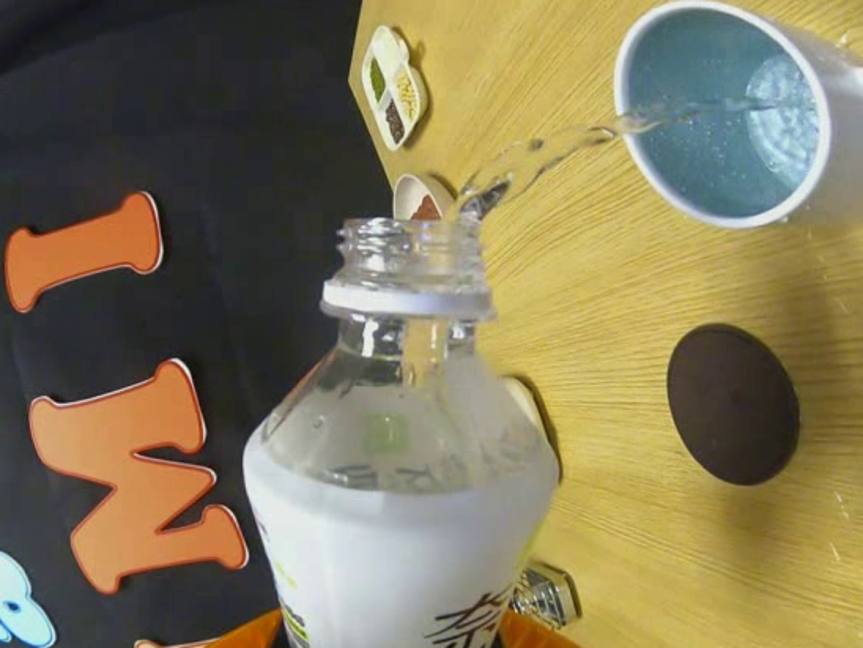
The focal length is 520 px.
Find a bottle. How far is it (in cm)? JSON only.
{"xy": [397, 551], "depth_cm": 7.8}
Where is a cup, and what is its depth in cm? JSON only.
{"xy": [753, 115], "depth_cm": 14.1}
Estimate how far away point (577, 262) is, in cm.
34.8
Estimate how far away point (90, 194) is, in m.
0.718
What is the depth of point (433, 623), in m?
0.088
